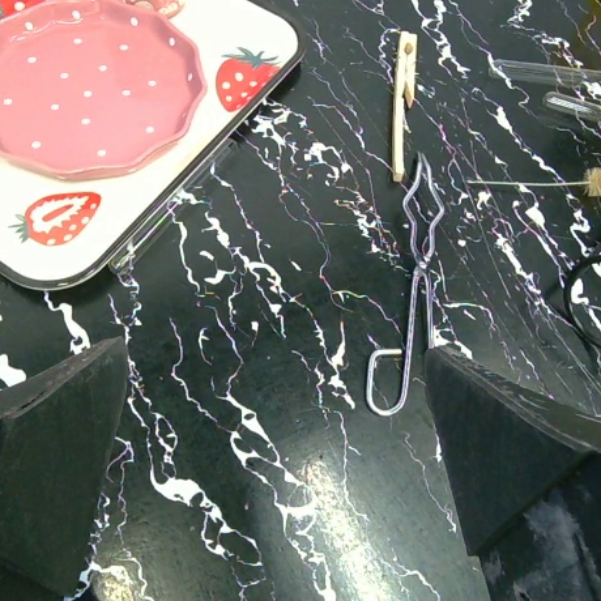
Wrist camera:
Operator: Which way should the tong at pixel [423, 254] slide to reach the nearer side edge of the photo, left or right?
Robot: right
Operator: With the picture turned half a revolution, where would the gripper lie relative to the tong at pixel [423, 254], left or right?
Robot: right
